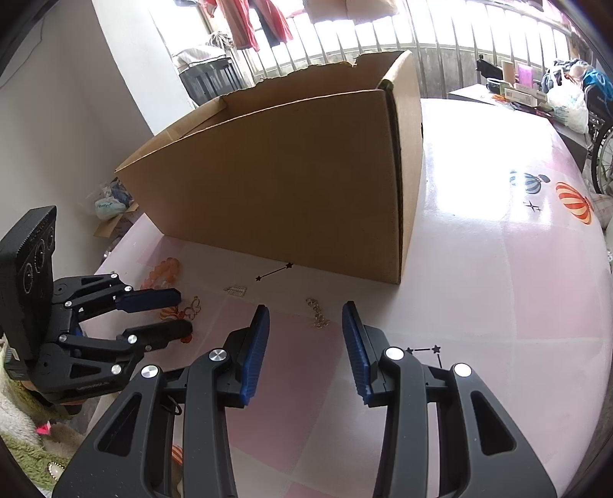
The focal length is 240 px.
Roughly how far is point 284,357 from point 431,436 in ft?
0.310

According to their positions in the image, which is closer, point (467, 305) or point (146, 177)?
point (467, 305)

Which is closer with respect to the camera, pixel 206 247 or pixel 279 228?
pixel 279 228

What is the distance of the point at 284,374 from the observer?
0.122m

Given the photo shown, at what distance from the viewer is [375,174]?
0.082 m

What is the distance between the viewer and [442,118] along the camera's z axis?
26.8cm

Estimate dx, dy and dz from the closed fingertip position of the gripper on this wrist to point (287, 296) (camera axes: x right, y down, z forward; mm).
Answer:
(-12, -8, 28)

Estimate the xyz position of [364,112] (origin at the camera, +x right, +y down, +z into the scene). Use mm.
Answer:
(19, -44, 63)

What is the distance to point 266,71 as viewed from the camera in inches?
64.02

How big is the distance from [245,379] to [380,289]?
98mm

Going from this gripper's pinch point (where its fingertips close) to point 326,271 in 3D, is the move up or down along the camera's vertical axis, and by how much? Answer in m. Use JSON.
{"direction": "up", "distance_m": 0.024}

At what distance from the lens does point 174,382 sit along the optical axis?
0.066 m

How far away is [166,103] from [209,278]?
1076 millimetres

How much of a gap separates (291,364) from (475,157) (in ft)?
0.867

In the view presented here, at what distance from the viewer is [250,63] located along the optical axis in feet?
5.229

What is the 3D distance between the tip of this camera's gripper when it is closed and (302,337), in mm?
14

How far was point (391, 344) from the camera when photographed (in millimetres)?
114

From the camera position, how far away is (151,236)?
0.959ft

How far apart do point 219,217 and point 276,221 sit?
0.171ft

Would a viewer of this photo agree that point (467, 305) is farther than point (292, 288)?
No

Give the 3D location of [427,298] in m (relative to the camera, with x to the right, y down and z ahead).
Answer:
(0.073, 0.026, 0.124)

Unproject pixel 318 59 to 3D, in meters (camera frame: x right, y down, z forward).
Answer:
(0.115, -1.540, 1.403)

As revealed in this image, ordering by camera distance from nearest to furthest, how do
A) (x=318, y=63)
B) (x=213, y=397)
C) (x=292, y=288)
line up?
(x=213, y=397), (x=292, y=288), (x=318, y=63)

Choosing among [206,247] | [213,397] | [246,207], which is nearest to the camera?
[213,397]

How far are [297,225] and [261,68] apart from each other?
2.249m

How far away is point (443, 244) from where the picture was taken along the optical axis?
142 mm

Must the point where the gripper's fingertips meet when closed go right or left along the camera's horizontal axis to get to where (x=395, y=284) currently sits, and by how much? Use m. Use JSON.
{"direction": "right", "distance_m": 0.056}
